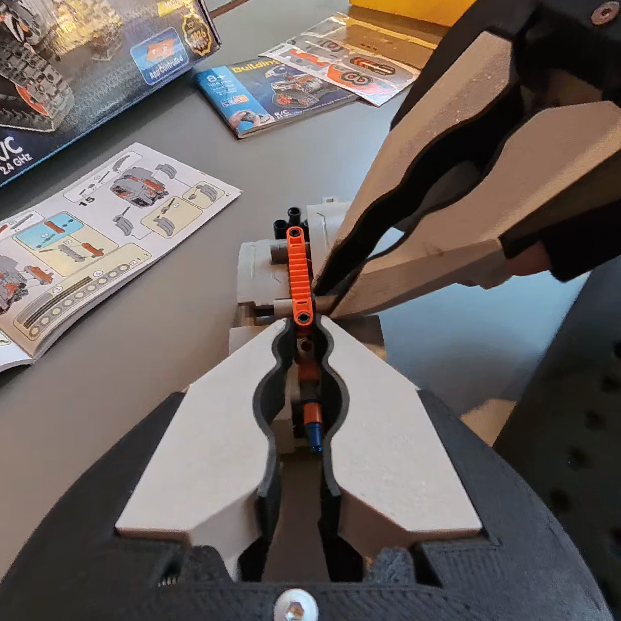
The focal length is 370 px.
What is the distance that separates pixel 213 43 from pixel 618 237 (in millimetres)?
408

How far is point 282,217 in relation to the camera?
0.283 metres

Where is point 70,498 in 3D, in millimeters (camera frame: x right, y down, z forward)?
(-45, 35, 65)

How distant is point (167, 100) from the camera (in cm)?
39.4

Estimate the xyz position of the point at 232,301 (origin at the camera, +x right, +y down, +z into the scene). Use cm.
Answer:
(-5.0, -0.4, 23.9)

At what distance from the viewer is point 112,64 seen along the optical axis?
1.080 feet

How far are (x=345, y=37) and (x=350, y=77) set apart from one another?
90 mm

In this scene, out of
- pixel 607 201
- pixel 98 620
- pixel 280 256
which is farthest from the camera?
pixel 280 256

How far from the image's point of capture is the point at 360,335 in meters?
0.157

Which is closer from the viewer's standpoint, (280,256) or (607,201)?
(607,201)

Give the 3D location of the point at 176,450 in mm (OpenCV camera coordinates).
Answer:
(-29, 30, 76)

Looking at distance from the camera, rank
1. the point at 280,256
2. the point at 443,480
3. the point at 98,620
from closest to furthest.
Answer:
the point at 98,620 → the point at 443,480 → the point at 280,256

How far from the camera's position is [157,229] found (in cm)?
28.0

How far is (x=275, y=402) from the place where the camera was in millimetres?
103

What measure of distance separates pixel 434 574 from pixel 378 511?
0.51 inches

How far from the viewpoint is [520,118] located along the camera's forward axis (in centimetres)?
13.4

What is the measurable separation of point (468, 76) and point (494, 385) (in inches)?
5.51

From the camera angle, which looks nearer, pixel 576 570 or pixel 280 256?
pixel 576 570

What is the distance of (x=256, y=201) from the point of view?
0.296 metres

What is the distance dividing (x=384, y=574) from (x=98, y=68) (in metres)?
0.399

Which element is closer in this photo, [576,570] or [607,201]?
[576,570]

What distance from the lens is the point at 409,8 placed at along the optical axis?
0.470m

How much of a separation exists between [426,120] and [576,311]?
5.66 inches
